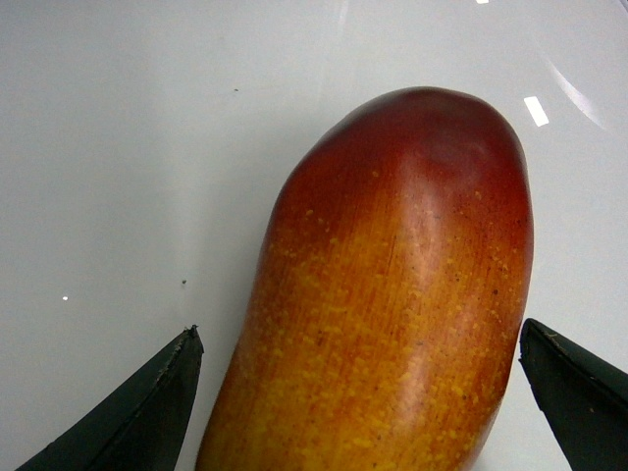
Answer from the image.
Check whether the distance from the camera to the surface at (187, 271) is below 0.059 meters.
No
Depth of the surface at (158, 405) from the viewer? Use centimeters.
It's roughly 7.6 centimeters from the lens.
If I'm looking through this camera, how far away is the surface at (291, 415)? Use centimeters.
It's roughly 6.8 centimeters from the lens.
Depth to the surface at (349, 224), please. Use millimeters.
Roughly 73 millimeters.
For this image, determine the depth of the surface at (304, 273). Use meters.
The depth is 0.073 meters.
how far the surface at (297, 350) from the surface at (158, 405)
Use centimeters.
Roughly 3.1 centimeters in a straight line.
